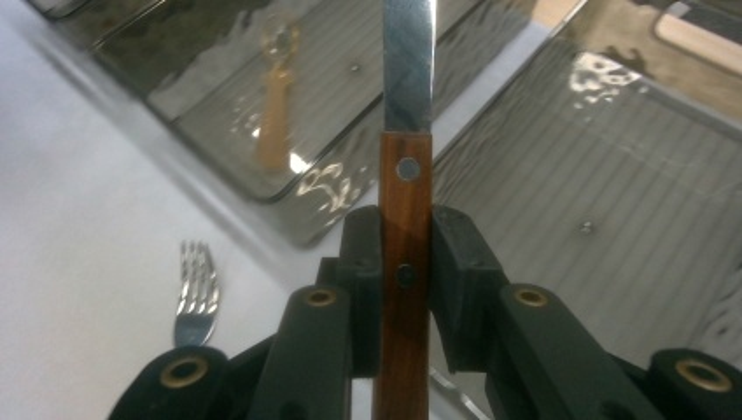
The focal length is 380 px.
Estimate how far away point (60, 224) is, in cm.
25.5
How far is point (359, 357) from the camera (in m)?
0.072
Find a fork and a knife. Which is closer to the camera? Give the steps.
Fork: at (200, 291), depth ≈ 23.0 cm
Knife: at (405, 165), depth ≈ 8.2 cm
Depths: 8.2 < 23.0
Closer to the camera: knife
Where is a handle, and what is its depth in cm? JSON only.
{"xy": [272, 149], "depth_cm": 26.0}
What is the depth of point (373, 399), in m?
0.090
